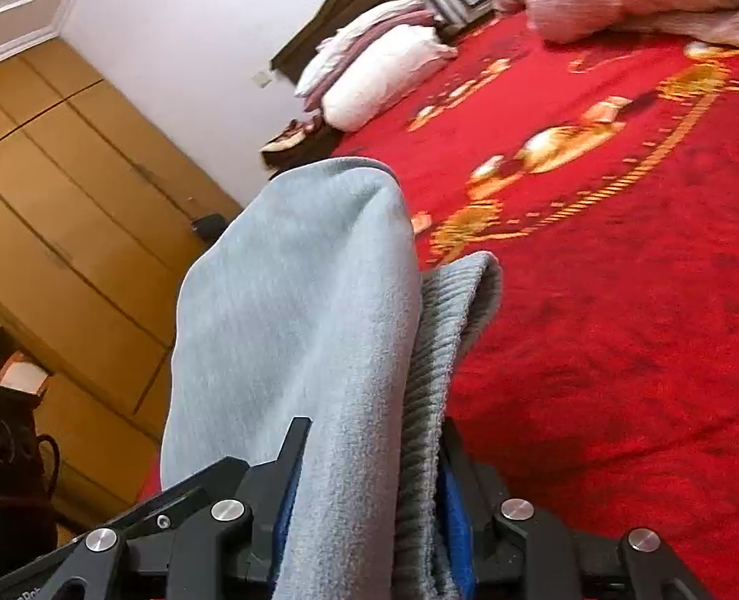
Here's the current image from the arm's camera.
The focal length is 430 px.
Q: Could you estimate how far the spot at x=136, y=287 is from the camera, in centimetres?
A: 196.5 centimetres
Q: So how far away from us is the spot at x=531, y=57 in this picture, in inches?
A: 27.9 inches
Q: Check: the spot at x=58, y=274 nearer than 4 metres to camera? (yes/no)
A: yes
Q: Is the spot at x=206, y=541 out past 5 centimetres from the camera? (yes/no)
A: yes
